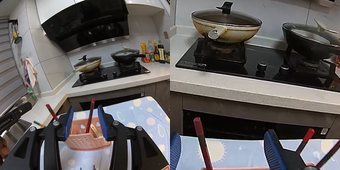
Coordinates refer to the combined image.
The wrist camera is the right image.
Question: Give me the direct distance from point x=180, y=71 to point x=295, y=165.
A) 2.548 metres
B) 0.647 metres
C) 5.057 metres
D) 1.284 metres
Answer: B

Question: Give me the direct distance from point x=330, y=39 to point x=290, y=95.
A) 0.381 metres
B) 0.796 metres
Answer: A

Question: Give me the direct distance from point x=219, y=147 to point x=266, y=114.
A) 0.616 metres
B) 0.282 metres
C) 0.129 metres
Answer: B

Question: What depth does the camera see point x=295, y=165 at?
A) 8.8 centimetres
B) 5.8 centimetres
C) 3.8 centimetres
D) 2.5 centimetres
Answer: A

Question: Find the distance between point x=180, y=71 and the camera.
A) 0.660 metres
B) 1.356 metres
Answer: A

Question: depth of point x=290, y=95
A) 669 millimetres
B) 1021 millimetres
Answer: A

